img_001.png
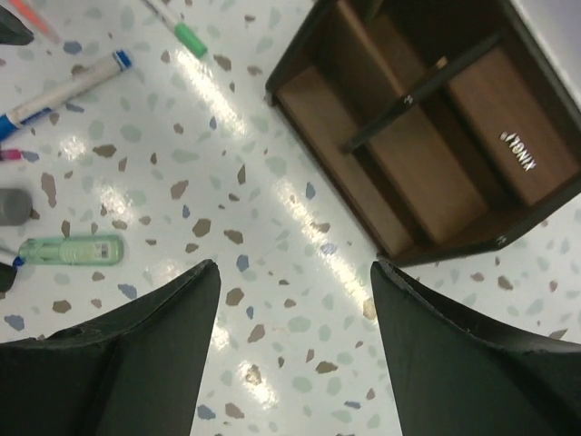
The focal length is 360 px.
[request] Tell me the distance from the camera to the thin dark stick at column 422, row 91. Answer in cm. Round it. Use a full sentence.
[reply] The camera is 21cm from the thin dark stick at column 422, row 91.
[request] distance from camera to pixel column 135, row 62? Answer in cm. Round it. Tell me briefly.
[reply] I'd estimate 32cm.
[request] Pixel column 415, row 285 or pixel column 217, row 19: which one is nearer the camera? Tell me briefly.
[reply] Pixel column 415, row 285, by the look of it.
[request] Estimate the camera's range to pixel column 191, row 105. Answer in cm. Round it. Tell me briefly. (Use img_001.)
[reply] Looks like 33cm.
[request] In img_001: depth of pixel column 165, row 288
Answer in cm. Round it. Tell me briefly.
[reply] Looks like 11cm.
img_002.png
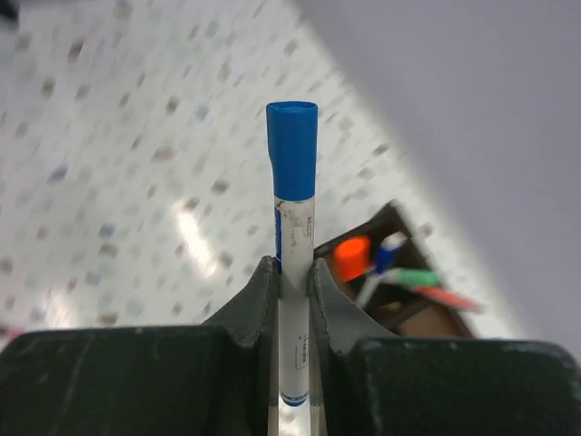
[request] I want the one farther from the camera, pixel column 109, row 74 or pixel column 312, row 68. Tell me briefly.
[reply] Pixel column 312, row 68, I'd say.
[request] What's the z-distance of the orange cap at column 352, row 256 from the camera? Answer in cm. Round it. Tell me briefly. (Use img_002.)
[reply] Looks like 28cm.
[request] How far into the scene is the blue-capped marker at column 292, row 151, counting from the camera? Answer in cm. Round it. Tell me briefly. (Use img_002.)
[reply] 11cm, roughly.
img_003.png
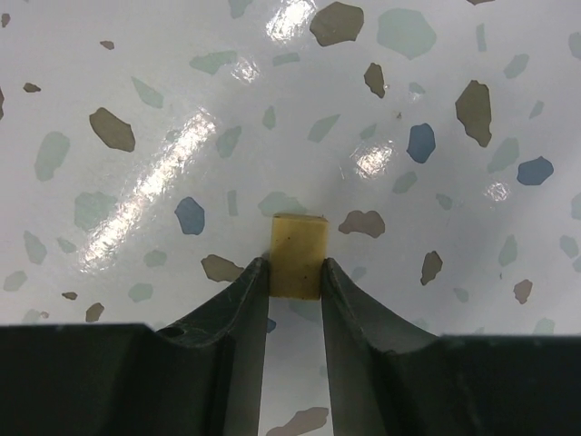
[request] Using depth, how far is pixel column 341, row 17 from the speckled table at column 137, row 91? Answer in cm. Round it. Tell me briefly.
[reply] Approximately 9cm.
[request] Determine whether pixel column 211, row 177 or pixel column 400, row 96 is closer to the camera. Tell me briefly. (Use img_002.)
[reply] Pixel column 211, row 177, by the look of it.
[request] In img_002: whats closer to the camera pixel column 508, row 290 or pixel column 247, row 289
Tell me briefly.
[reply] Pixel column 247, row 289.
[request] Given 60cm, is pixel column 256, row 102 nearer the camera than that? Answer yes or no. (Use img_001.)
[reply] yes
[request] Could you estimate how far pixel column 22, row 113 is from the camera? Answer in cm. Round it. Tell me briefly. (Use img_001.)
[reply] Approximately 30cm.
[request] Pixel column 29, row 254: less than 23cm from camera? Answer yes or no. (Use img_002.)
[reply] no
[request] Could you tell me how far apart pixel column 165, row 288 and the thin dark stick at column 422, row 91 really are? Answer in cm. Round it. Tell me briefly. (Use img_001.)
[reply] Estimated: 18cm.
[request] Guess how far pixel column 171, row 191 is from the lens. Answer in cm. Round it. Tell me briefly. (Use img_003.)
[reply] Close to 15cm.
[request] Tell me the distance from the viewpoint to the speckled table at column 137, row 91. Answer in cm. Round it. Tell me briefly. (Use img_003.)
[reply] It's 14cm away.
